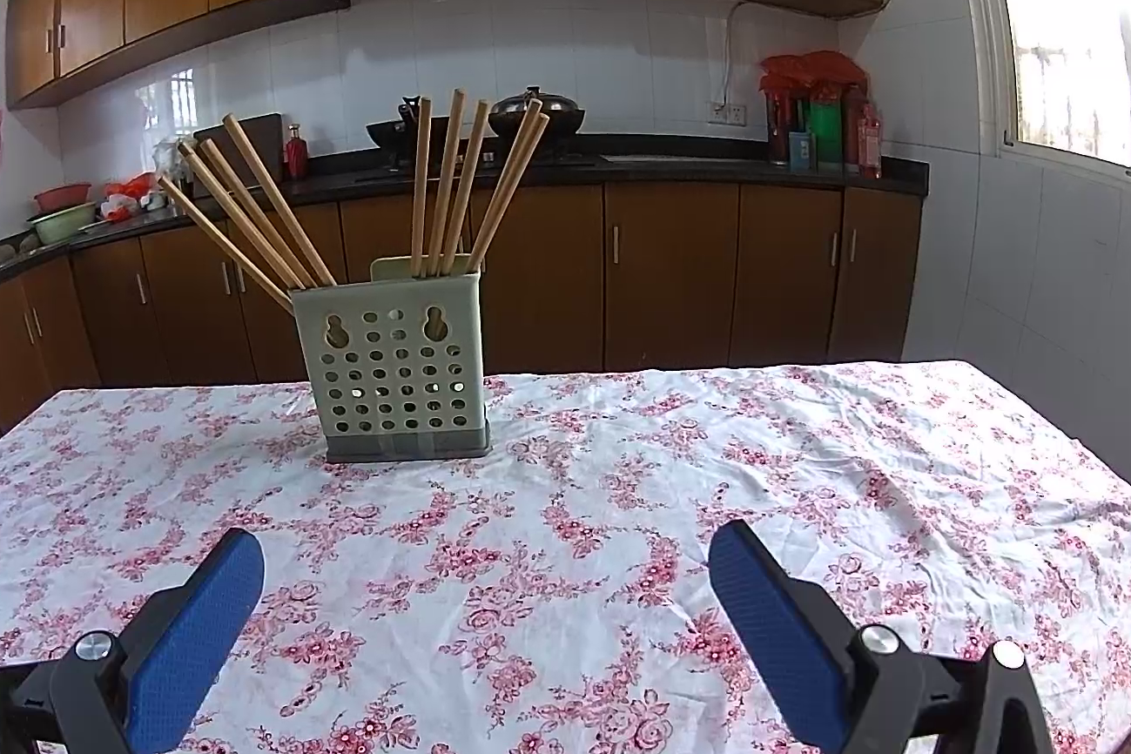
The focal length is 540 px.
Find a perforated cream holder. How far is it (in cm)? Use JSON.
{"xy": [393, 346], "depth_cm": 35.3}
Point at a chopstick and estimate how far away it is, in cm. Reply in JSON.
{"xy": [447, 164], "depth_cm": 27.4}
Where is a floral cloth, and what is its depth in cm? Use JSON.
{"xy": [490, 707], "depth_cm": 20.3}
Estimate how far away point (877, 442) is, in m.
0.36
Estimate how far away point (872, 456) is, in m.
0.34
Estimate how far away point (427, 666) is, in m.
0.23
